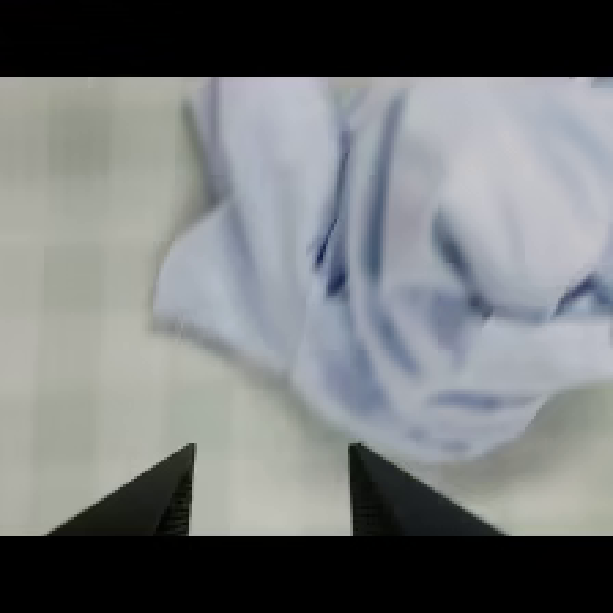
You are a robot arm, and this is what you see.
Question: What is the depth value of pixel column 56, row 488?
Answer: Roughly 14.5in from the viewpoint.

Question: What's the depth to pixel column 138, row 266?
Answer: About 15.2in.

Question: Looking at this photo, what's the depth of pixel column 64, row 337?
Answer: Somewhere near 15.1in.

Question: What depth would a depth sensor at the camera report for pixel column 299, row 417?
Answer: 14.6in, roughly.

